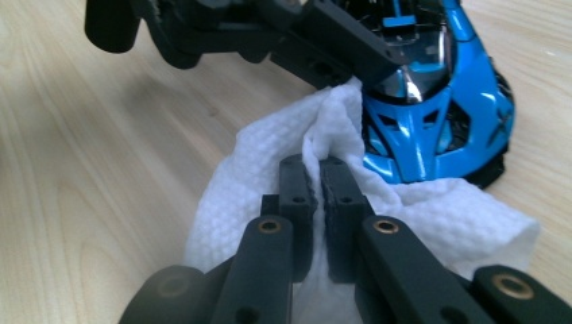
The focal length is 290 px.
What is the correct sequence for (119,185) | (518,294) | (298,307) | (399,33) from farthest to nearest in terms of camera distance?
(119,185), (399,33), (298,307), (518,294)

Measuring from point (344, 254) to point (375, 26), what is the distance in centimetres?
9.0

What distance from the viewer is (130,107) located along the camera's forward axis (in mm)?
167

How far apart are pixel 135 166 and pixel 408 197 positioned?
123mm

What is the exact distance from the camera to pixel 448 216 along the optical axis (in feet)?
0.25

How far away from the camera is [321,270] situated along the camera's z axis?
7.6 centimetres

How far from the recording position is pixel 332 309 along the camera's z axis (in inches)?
2.95

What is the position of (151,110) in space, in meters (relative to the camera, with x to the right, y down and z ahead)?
(-0.074, -0.029, 0.162)

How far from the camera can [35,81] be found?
0.661 feet

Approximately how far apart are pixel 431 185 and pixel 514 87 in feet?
0.27

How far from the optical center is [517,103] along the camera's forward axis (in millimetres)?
123

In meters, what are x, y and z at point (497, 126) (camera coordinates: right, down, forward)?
(0.068, -0.011, 0.093)

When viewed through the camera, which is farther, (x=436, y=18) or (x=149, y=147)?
(x=149, y=147)

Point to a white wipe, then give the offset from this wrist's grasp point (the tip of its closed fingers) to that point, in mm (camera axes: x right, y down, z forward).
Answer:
[270,162], offset (-13, -6, -23)

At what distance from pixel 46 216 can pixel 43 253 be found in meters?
0.02

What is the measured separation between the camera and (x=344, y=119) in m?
0.09

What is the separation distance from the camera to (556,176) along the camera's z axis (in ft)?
0.34

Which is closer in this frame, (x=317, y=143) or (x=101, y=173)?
(x=317, y=143)
